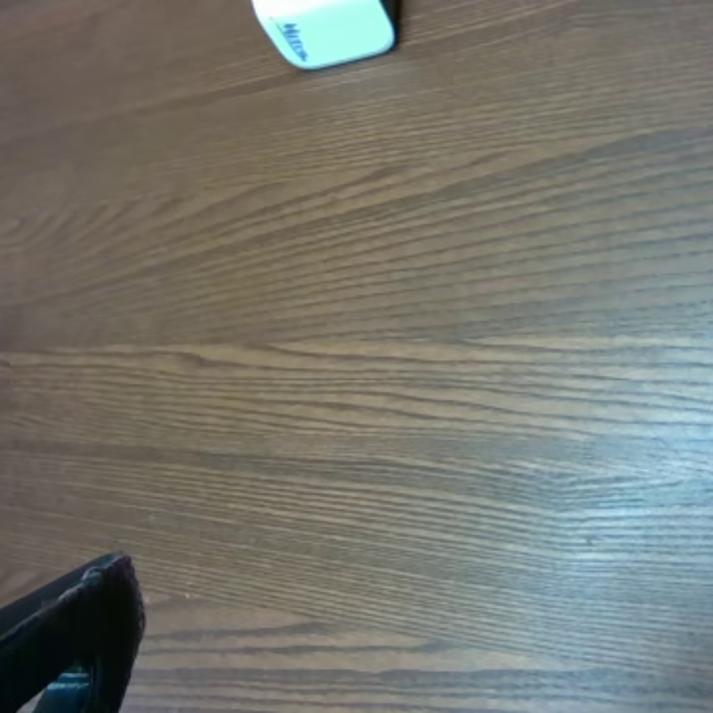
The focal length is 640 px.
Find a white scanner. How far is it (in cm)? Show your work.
Pixel: (327, 32)
Edges: (268, 34), (395, 34)
Size in the image = 395 - 268 = 127 px
Real size ≈ 8.9 cm
Depth = focal length * real size / size in the image = 640 * 8.9 / 127 = 44.9 cm
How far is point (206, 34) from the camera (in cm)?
53.3
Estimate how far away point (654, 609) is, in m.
0.301
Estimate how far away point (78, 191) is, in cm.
54.3
